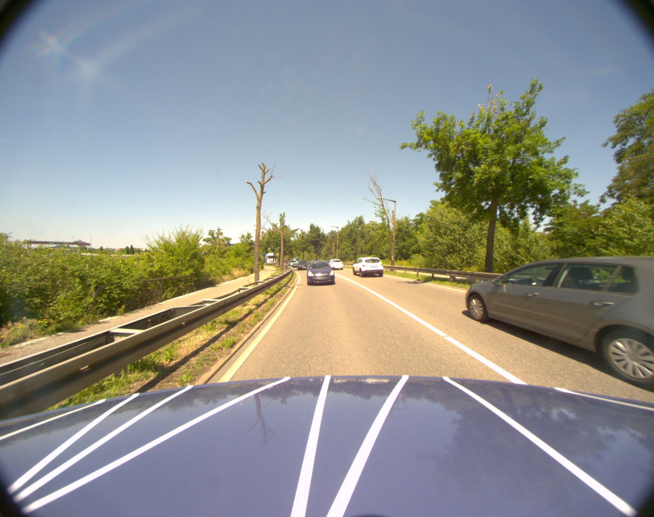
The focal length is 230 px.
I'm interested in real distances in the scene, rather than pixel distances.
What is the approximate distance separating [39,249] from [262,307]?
5.88 m

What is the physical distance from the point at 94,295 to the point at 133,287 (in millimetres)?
1052

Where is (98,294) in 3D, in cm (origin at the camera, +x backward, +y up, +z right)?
(-513, -74, -513)

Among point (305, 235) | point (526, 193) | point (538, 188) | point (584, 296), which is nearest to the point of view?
point (584, 296)

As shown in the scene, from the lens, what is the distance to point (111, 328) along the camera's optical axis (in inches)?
196

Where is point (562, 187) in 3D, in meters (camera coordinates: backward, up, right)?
(-8.24, 2.64, 8.42)

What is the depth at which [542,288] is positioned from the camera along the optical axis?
12.2 ft

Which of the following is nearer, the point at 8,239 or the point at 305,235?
the point at 8,239

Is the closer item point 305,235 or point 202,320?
point 202,320

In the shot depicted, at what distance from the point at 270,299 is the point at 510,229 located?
1244 centimetres

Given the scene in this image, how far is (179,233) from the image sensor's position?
9839 mm

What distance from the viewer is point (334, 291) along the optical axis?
462 inches

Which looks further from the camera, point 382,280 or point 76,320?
point 382,280

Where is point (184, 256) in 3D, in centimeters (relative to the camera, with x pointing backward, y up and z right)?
(-978, 21, -614)

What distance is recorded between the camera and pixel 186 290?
9.37 metres

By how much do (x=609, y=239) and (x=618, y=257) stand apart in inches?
80.6

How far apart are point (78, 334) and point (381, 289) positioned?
1056 cm

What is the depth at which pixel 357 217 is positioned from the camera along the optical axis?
35.0 meters

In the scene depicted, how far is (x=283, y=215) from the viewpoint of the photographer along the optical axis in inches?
1656

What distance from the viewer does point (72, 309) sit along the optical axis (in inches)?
194

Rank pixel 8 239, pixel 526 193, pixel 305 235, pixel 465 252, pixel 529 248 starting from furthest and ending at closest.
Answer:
pixel 305 235
pixel 465 252
pixel 529 248
pixel 526 193
pixel 8 239

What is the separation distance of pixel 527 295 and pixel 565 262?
17997 millimetres

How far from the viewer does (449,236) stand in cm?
2247
